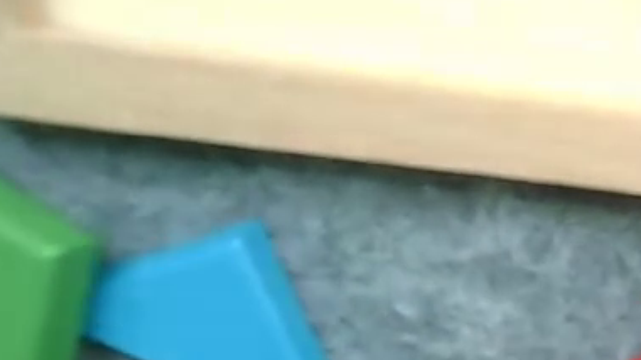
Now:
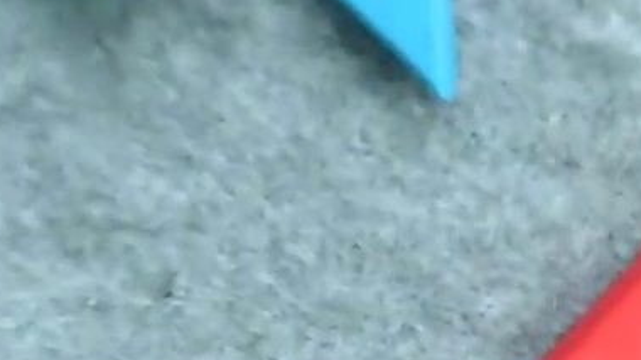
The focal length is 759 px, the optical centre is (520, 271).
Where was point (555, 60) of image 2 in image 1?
out of view
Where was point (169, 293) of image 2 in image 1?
out of view
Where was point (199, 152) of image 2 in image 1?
out of view
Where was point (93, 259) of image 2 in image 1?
out of view
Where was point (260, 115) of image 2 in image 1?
out of view
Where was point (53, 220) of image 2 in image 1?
out of view
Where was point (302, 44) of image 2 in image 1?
out of view
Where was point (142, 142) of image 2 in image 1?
out of view
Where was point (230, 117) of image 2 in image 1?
out of view
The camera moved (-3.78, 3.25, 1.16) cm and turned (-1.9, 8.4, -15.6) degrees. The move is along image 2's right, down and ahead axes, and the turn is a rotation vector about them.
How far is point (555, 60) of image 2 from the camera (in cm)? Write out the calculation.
Same point in image 1: out of view, so can't triangulate
Depth by eye ≈ 10.0 cm
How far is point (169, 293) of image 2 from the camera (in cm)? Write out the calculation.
Same point in image 1: out of view, so can't triangulate
Depth by eye ≈ 11.4 cm
